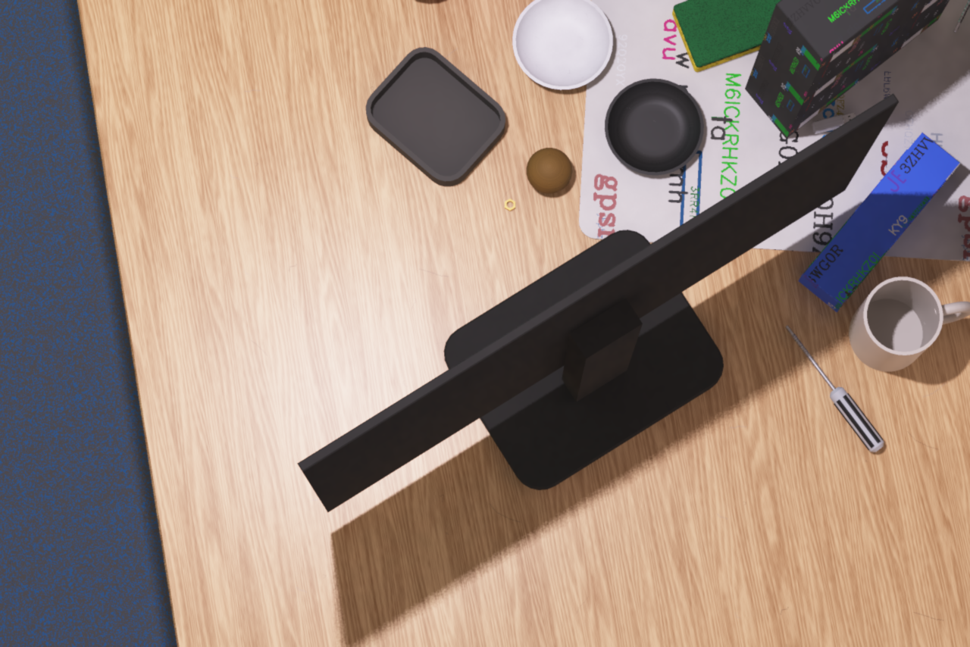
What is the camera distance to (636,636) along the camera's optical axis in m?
2.54

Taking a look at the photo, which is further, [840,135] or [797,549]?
[797,549]

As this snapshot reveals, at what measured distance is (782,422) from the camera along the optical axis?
257.2 centimetres

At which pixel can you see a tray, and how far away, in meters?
(436, 117), 2.615 meters

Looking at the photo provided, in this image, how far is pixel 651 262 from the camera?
220.4cm

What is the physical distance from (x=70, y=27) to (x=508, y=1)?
3.037 feet

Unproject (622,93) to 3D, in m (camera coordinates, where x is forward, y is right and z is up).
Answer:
(2.601, 0.128, 0.214)

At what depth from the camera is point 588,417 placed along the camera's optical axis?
8.399 ft

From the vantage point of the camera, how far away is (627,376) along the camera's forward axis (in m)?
2.57

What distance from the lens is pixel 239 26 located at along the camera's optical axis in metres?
2.63

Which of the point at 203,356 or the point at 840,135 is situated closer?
the point at 840,135

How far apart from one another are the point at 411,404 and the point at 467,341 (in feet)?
1.40

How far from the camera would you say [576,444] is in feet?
8.39

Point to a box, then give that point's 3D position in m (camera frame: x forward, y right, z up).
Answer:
(879, 222), at (2.558, 0.361, 0.093)

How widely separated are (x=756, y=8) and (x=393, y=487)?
559mm

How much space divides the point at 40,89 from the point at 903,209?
1.25 meters

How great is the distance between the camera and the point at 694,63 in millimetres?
2603

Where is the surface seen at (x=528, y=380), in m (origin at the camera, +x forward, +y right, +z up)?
(2.444, 0.038, -0.050)

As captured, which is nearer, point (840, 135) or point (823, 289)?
point (840, 135)
